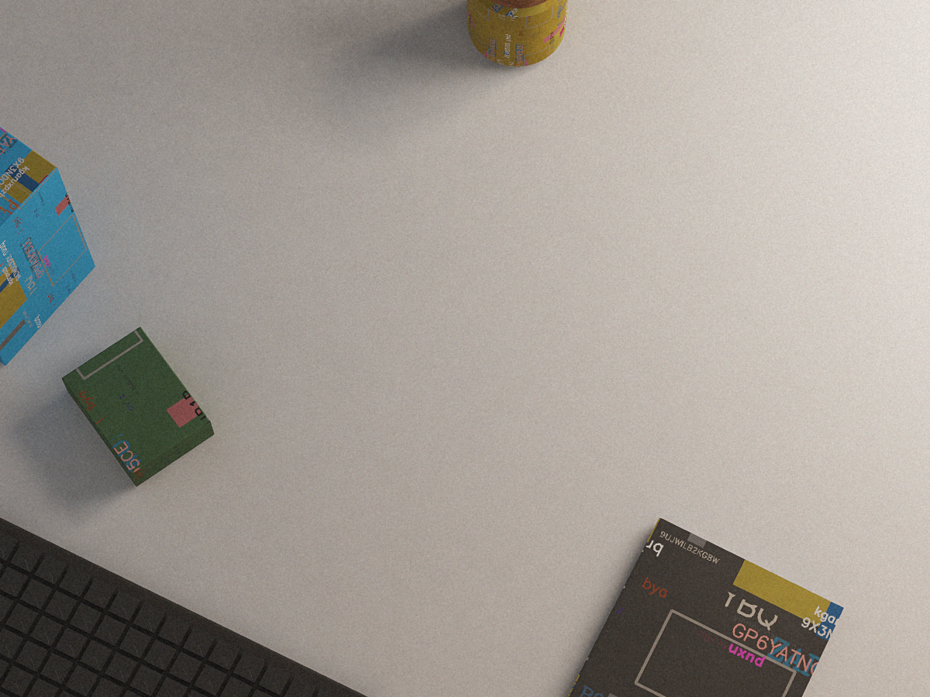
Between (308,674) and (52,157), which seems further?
(52,157)

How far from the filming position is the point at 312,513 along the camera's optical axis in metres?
1.503

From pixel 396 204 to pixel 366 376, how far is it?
13.7 centimetres

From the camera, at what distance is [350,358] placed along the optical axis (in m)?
1.546

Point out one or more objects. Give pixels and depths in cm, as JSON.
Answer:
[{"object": "box", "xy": [138, 406], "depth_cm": 150.3}]

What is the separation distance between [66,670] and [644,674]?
0.383m

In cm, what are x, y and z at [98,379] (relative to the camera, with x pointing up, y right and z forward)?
(-2.2, -25.3, 151.0)

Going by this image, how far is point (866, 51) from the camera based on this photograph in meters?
1.639

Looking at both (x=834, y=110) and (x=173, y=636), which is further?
(x=834, y=110)

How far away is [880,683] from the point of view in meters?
1.458

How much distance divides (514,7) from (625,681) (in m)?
0.482

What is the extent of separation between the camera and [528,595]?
1482 millimetres

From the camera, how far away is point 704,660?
145.2cm

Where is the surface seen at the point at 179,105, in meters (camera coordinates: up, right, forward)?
(0.180, -0.212, 1.623)

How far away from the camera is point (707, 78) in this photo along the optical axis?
1.631 meters

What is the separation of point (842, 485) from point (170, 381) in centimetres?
46.9

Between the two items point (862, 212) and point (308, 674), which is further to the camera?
point (862, 212)

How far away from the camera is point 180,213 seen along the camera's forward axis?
5.215ft
